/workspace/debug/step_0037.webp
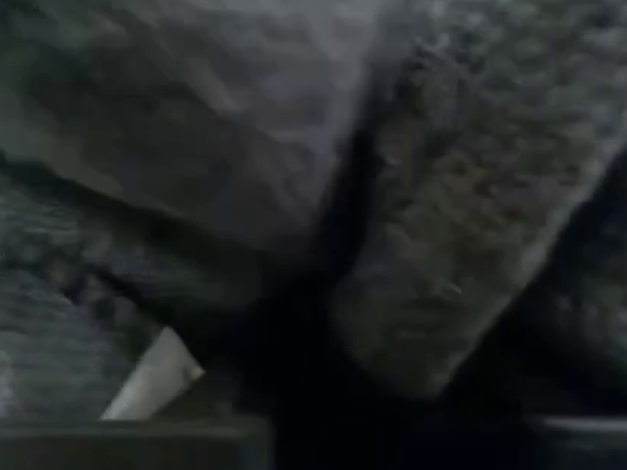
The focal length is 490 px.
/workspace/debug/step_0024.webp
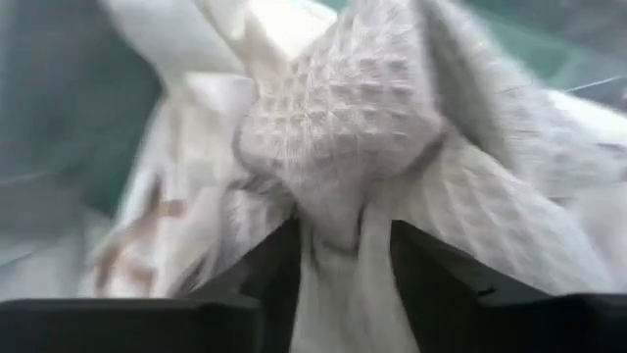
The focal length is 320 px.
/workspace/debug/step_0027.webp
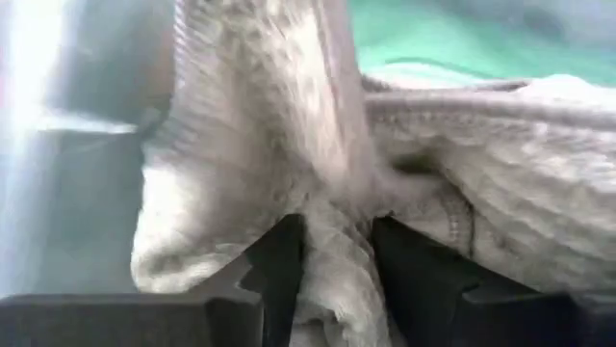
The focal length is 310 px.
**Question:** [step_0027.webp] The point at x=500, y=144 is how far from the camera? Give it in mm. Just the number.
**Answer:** 82

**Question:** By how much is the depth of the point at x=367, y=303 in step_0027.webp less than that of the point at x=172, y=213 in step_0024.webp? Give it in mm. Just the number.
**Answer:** 50

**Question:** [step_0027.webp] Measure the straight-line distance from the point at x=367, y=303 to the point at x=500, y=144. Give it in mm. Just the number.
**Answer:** 54

